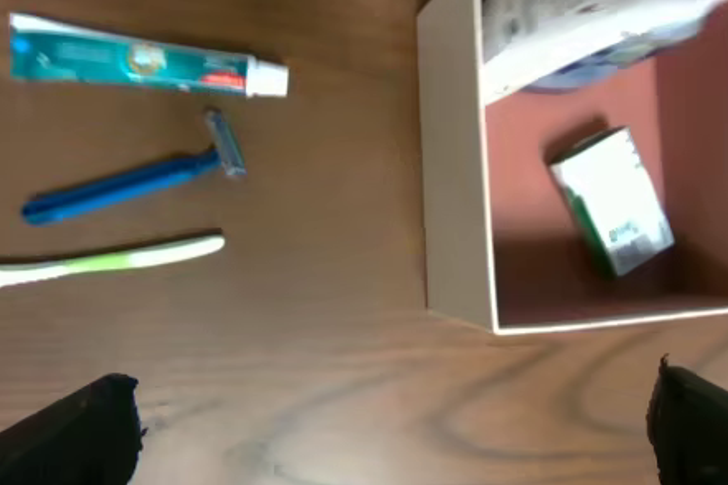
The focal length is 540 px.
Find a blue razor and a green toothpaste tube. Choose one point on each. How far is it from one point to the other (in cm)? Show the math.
Blue razor: at (73, 202), depth ≈ 28.3 cm
Green toothpaste tube: at (61, 51), depth ≈ 28.2 cm
Gap in the image plane ≈ 8.0 cm
Depth gap = 28.3 − 28.2 = 0.1 cm
Distance = √(gap in the image plane² + depth gap²) = √(8.0² + 0.1²) = 8.0 cm
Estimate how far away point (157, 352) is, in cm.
29.5
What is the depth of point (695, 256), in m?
0.362
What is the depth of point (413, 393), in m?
0.333
